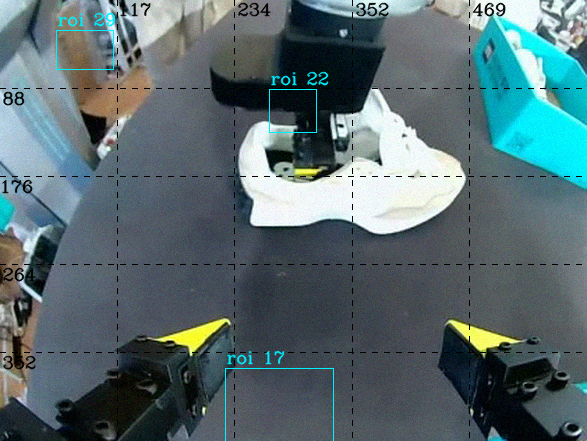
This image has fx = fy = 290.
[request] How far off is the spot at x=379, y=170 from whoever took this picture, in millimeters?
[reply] Estimated at 280 millimetres.
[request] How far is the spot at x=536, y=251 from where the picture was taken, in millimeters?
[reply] It's roughly 341 millimetres from the lens.
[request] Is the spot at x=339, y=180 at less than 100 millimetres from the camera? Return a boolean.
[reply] False
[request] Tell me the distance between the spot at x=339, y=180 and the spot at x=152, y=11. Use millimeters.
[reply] approx 956 millimetres
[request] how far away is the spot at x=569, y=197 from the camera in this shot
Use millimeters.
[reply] Somewhere near 386 millimetres.
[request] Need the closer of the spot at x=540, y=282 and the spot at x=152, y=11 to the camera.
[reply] Looks like the spot at x=540, y=282.
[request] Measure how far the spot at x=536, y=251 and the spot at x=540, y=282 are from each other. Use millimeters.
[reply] Roughly 51 millimetres in a straight line.
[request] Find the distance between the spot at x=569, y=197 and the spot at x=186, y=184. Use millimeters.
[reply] The distance is about 688 millimetres.
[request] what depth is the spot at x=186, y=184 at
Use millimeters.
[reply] Estimated at 390 millimetres.
